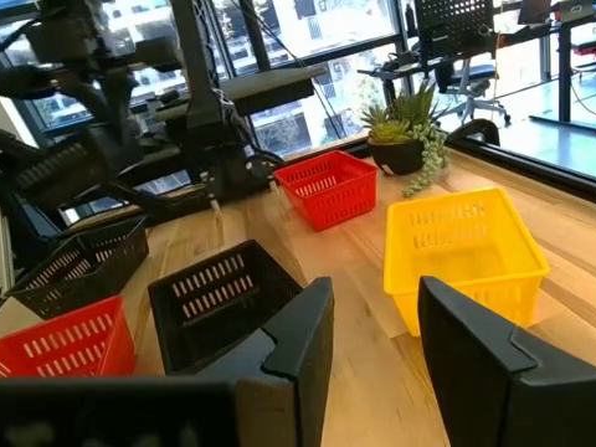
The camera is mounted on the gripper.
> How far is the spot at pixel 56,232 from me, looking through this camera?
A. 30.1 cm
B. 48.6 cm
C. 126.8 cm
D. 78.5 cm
D. 78.5 cm
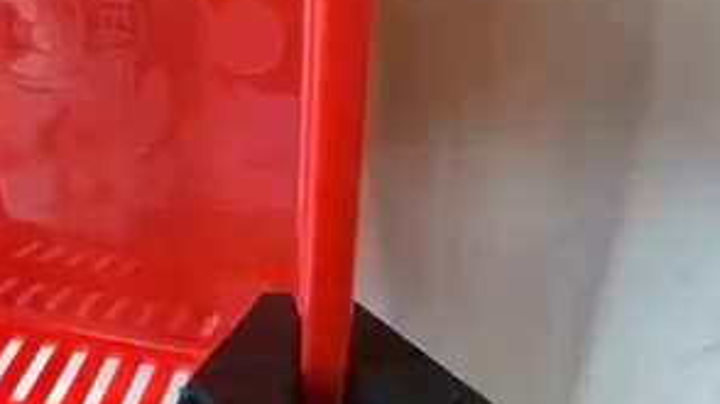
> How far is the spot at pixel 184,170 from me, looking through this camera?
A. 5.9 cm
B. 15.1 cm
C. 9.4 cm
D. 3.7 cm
B. 15.1 cm
